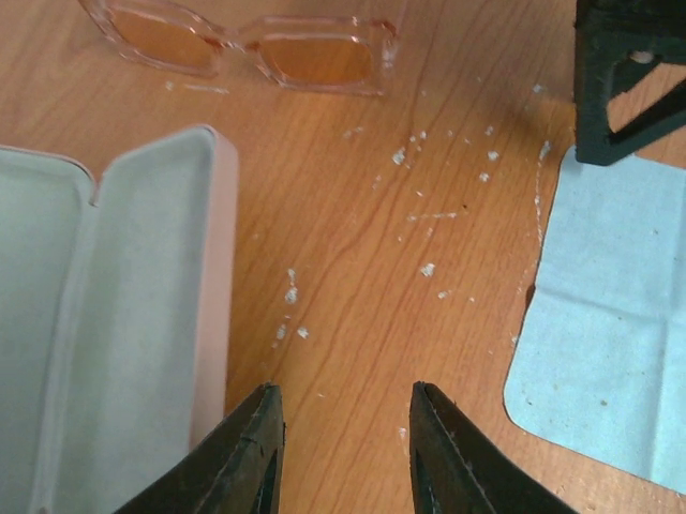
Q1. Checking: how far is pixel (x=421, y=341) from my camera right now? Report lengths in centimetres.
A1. 17.2 centimetres

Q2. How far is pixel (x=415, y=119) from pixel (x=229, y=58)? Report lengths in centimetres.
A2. 10.3 centimetres

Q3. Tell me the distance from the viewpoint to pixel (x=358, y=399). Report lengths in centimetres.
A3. 16.6 centimetres

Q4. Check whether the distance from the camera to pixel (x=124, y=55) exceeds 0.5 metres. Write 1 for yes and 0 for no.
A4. 0

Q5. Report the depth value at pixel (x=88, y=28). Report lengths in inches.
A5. 9.1 inches

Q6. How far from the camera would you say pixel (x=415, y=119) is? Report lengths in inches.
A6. 8.0 inches

